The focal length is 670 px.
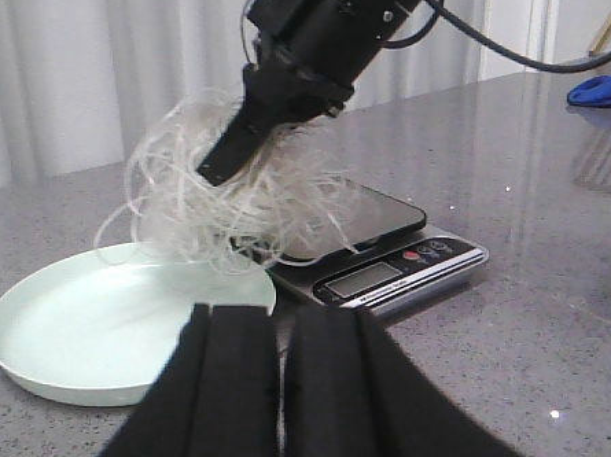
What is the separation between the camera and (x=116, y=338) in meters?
0.439

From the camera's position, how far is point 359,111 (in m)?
1.000

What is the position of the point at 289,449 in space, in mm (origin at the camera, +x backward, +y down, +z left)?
(-85, 27, 2)

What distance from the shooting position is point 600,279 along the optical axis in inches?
20.10

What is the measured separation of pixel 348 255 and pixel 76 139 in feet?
1.397

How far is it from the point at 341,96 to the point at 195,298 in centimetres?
18.9

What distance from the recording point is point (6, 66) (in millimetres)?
715

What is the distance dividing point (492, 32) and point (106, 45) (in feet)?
2.293

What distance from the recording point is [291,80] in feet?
1.182

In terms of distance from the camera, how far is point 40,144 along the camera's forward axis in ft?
2.515

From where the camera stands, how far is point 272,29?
0.360 m

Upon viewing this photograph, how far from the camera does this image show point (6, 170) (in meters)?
0.727

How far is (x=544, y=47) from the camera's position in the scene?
1.231m

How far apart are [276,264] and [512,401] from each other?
18.4 cm

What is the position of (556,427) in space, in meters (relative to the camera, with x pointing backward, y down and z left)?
(-0.363, 0.103, -0.131)

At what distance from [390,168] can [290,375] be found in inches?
26.32

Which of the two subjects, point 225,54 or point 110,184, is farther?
point 225,54

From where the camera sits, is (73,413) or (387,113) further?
(387,113)

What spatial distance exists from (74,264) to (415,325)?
25.4cm

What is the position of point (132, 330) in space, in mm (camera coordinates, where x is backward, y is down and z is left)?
(-449, 67, 115)

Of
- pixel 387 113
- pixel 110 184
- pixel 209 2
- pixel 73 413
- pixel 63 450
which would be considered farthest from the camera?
pixel 387 113

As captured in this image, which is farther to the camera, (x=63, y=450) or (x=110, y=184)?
(x=110, y=184)

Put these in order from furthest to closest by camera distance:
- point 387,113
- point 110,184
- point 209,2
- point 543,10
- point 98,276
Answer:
point 543,10
point 387,113
point 209,2
point 110,184
point 98,276
